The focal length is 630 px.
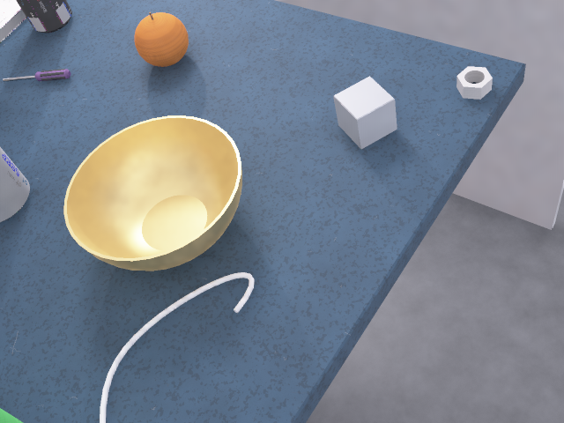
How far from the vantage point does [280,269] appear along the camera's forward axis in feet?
1.967

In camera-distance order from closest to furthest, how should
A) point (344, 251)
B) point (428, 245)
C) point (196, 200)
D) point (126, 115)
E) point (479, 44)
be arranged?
point (344, 251) < point (196, 200) < point (126, 115) < point (479, 44) < point (428, 245)

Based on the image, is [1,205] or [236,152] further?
[1,205]

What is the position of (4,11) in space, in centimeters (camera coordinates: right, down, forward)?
(-42.0, -30.3, 95.3)

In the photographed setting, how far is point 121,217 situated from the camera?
661 millimetres

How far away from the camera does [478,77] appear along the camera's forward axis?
2.254 ft

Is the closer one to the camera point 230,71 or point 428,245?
point 230,71

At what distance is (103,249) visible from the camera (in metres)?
0.613

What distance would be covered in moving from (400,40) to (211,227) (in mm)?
364

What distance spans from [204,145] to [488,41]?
2.139ft

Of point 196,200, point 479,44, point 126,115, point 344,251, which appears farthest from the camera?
point 479,44

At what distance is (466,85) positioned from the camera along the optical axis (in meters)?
0.670

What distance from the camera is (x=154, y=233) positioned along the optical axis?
0.652 m

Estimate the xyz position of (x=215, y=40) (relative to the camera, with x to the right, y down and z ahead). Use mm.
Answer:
(-88, -227, 834)

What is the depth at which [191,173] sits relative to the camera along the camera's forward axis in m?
0.678

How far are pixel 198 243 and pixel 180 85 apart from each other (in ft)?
0.993

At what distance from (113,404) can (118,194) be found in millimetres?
222

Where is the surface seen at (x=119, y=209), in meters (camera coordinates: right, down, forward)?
(-0.172, -0.002, 0.664)

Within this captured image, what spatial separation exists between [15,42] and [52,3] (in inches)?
3.55

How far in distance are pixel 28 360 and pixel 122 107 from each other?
0.337 m

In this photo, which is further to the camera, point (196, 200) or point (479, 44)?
point (479, 44)

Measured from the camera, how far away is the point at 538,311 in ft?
4.148

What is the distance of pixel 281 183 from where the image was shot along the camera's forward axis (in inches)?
26.10
